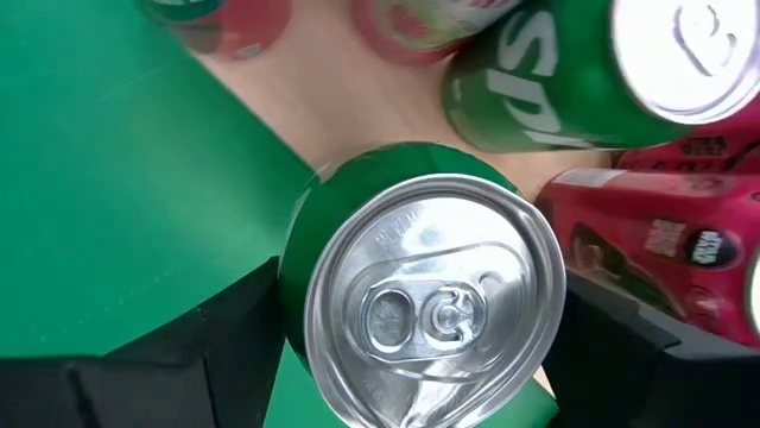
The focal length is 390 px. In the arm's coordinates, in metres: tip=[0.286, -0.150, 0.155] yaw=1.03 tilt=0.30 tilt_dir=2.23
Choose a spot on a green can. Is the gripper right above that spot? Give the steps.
Green can: pixel (434, 296)
Where the gripper would land: (415, 276)
Gap right in the picture ≈ -0.004 m
Gap up in the picture ≈ 0.006 m, ignoring height (the point only appears below the landing spot because of the viewpoint)
Picture right, in the arm's axes = (cos(yaw), sin(yaw)) = (cos(1.03), sin(1.03)) = (0.515, 0.857)
Picture up, in the arm's axes = (-sin(yaw), cos(yaw)) = (-0.857, 0.515)
Move = gap right × picture right + gap up × picture up = -0.004 × (0.515, 0.857) + 0.006 × (-0.857, 0.515) = (-0.007, 0.000) m
Target = tip + move = (0.286, -0.150) + (-0.007, 0.000) = (0.279, -0.150) m
Distance to move = √((-0.007)² + 0.000²) = 0.007 m
Lined up (within 0.02 m)? 0.007 < 0.02, so yes
